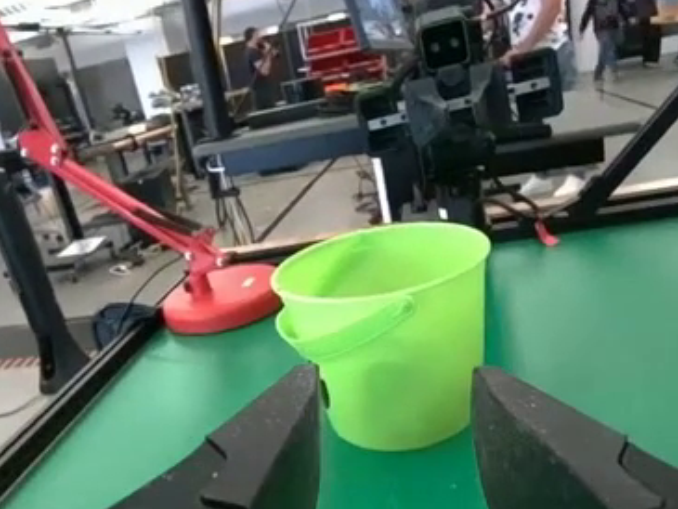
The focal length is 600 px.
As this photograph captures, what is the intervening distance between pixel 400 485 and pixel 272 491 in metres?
0.314

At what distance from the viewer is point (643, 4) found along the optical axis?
372.7cm

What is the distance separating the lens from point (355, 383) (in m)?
0.369

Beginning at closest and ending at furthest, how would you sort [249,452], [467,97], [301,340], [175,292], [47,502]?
[249,452] → [301,340] → [47,502] → [467,97] → [175,292]

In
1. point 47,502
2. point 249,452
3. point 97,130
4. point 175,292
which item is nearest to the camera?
point 249,452

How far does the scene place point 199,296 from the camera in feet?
2.237

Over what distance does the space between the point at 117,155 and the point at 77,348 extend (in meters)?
2.069

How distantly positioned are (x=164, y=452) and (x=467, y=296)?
251mm

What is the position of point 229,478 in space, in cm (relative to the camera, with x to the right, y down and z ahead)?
(-1.2, 2.4, 6.4)

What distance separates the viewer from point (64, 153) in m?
0.681

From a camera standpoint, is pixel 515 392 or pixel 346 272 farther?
pixel 346 272

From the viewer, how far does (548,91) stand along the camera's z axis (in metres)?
0.564

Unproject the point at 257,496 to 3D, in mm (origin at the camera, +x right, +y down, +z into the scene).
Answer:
(-8, 25, 60)

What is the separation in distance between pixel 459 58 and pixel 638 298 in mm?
272

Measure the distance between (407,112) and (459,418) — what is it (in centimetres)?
30.9

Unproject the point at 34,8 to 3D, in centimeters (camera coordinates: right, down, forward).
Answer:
(-237.2, -191.4, 477.1)

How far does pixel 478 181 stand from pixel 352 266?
33.0 centimetres

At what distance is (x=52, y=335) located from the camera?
292.5 cm

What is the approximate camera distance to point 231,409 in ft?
1.567

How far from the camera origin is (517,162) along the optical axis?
1058mm

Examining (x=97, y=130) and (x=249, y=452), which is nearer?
(x=249, y=452)

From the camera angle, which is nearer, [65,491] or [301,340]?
[301,340]

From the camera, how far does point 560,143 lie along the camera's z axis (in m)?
1.053
